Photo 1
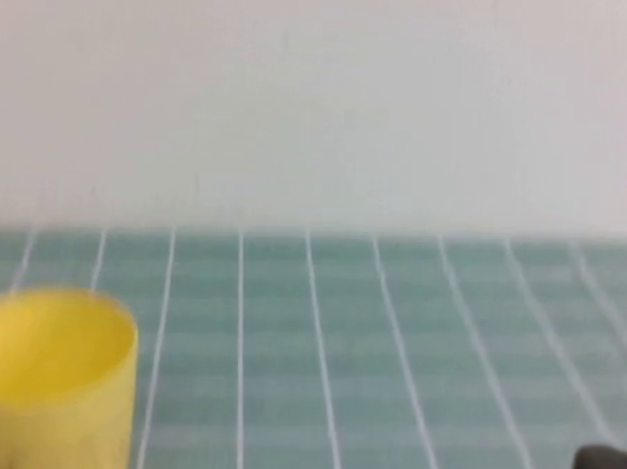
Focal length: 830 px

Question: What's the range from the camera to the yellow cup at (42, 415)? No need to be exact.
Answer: It's roughly 32cm from the lens.

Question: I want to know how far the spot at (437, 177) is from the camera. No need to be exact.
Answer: That's 63cm.

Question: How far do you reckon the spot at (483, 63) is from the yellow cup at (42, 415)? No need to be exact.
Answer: Around 40cm.

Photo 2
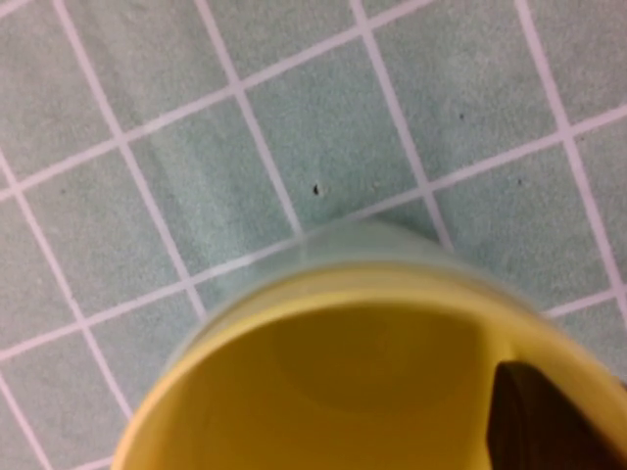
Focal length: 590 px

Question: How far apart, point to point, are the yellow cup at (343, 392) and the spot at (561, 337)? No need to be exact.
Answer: About 7cm.

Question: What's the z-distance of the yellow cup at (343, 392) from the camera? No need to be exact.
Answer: The yellow cup at (343, 392) sits about 18cm away.

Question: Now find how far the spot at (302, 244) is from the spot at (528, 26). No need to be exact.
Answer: Approximately 9cm.

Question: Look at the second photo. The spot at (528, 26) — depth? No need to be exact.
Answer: It's about 17cm away.

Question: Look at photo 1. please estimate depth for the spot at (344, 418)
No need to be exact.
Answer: Roughly 45cm.

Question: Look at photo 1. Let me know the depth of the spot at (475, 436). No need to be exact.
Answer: 45cm.

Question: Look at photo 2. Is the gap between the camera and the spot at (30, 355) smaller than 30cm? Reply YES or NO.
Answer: YES

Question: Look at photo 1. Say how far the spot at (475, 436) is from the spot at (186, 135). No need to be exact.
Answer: roughly 30cm

